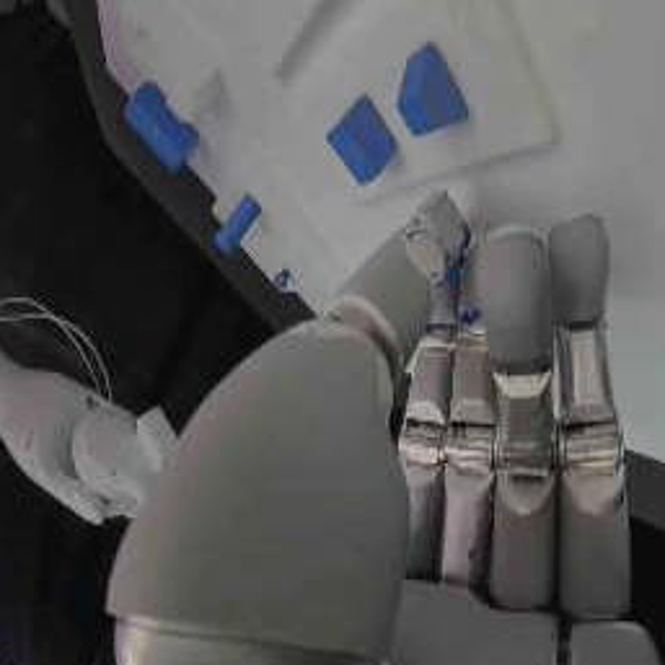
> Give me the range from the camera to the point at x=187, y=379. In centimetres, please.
113.9 centimetres
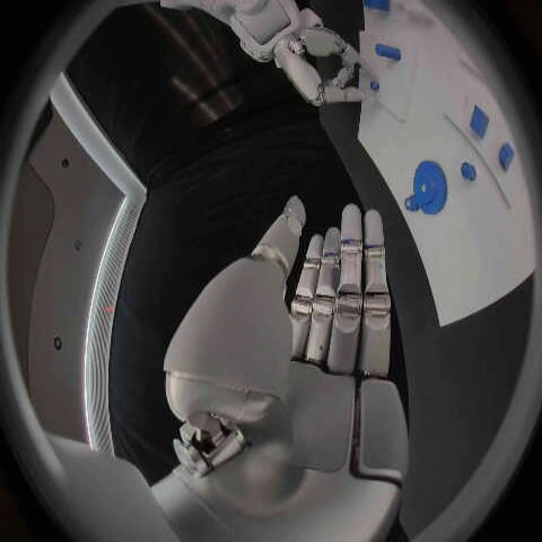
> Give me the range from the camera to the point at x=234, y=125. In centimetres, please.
93.5 centimetres
